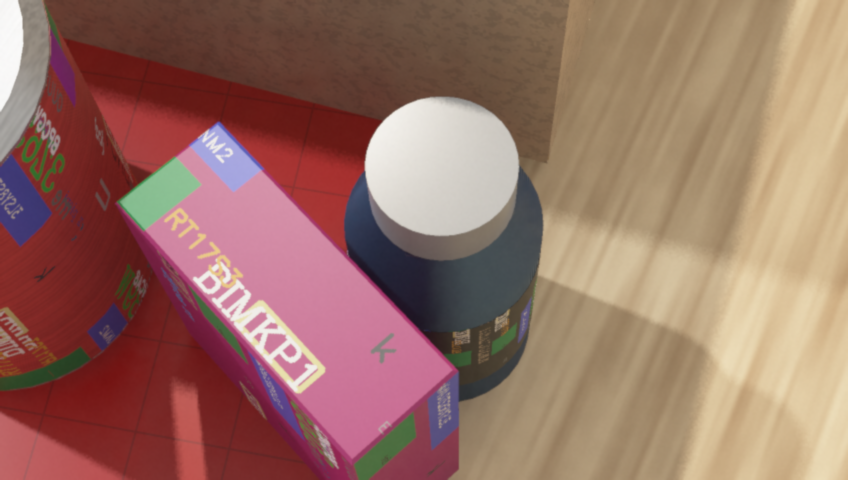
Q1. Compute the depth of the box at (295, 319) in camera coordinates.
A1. About 27.1 cm.

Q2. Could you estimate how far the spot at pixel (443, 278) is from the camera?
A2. About 28.2 cm.

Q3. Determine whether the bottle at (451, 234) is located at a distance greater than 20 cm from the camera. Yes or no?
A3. Yes.

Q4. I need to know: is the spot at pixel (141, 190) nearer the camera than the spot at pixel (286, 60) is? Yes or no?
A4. Yes.

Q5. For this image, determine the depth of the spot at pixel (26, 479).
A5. About 34.7 cm.

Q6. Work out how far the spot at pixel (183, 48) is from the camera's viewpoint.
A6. About 37.8 cm.

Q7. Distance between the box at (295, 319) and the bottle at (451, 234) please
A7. About 3.5 cm.

